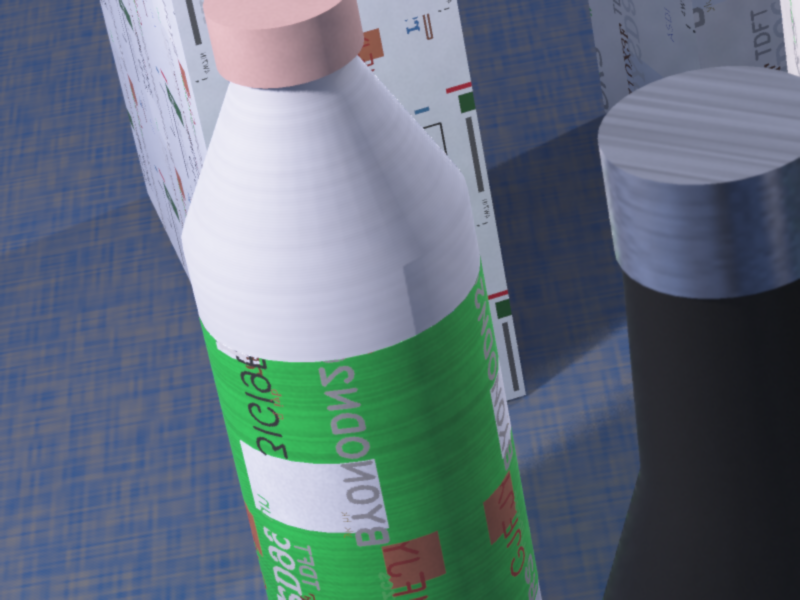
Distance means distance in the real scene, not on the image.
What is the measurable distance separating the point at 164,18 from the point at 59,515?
133 millimetres

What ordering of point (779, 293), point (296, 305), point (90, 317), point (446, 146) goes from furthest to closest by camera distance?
point (90, 317) > point (446, 146) > point (296, 305) > point (779, 293)

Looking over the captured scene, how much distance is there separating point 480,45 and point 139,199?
0.122 m

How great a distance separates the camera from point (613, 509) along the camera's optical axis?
69.0 cm

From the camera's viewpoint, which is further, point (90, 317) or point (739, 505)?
point (90, 317)

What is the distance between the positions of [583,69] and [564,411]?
179 mm

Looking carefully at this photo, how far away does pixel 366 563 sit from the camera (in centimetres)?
60.9

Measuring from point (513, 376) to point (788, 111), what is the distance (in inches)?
14.32

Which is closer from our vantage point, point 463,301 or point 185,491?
point 463,301

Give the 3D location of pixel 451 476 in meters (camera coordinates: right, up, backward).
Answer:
(0.011, -0.037, -0.604)

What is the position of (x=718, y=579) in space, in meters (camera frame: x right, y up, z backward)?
(0.043, -0.038, -0.390)

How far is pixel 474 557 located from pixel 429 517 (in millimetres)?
18

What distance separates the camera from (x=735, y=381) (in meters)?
0.375

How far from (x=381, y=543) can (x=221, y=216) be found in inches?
3.11

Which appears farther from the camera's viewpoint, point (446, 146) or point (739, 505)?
point (446, 146)

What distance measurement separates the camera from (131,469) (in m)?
0.738

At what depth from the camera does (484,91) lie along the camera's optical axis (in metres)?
0.875

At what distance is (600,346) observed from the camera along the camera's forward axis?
0.750m

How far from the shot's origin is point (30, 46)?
953 millimetres

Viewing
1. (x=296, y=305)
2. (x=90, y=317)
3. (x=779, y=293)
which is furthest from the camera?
(x=90, y=317)

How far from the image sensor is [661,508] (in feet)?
1.294

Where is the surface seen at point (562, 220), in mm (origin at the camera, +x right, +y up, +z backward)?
(45, 22, -805)

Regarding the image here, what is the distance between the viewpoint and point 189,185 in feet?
2.413
